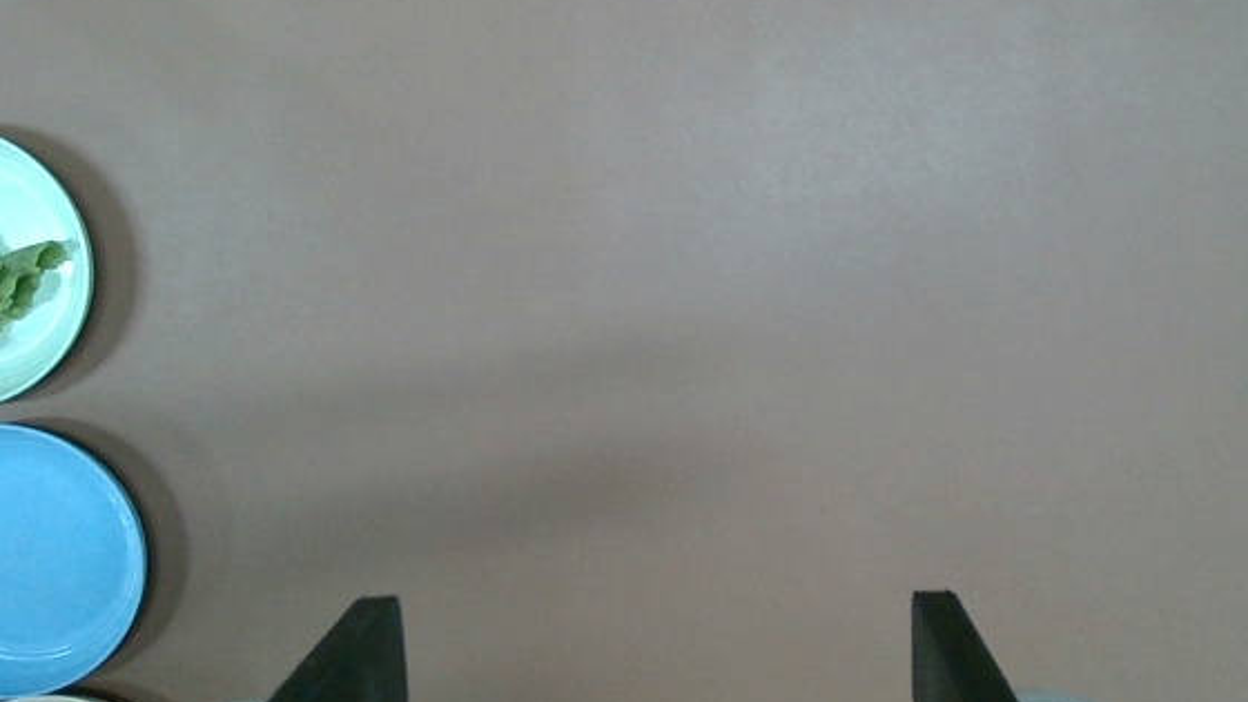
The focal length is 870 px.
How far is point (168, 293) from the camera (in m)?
0.615
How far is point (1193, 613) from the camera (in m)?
0.629
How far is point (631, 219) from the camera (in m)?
0.611
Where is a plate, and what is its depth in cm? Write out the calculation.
Position in the image: (72, 533)
Edges: (73, 444), (73, 683)
Apparent size = 683 - 444 = 239 px
Real size ≈ 17.0 cm
Distance from the camera = focal length × real size / apparent size = 870 × 17.0 / 239 = 61.9 cm
